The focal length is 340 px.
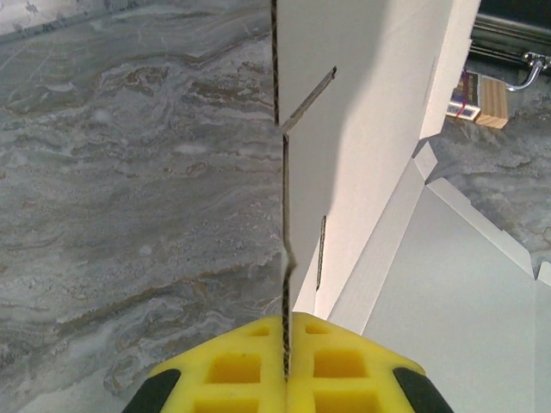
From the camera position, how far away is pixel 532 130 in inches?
14.81

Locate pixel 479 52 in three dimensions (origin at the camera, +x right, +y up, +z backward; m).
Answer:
(0.247, 0.192, -0.414)

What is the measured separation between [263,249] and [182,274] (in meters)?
0.073

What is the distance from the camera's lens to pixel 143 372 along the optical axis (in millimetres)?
255

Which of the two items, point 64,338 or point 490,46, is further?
point 490,46

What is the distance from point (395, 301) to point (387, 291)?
0.033ft

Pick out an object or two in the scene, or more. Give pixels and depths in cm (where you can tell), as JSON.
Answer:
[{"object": "box", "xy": [370, 129]}, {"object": "packet", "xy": [478, 95], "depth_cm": 37.4}]

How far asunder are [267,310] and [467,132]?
29.1cm

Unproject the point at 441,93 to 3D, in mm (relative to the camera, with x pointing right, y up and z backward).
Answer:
(135, 95, -279)

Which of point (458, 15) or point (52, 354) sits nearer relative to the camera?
point (458, 15)

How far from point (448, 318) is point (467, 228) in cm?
8.9

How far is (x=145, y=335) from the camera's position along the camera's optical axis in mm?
267

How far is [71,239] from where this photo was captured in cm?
30.1

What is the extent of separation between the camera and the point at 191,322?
273mm

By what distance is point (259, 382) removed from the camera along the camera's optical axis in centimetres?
6.1

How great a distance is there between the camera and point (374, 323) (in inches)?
10.41

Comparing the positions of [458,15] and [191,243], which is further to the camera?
[191,243]

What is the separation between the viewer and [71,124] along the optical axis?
14.20 inches
